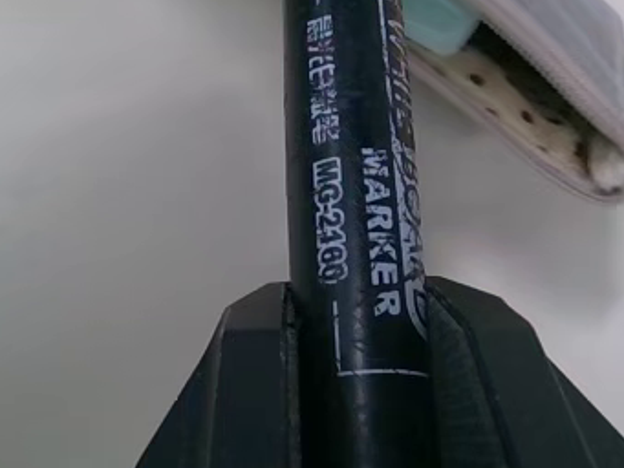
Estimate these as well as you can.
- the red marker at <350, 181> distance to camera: 0.093 metres
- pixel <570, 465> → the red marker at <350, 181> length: 0.044 metres
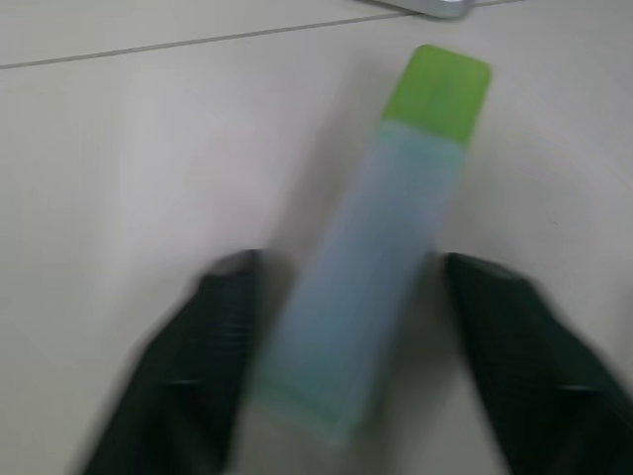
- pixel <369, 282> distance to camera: 0.084 metres
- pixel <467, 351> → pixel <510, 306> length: 0.012 metres
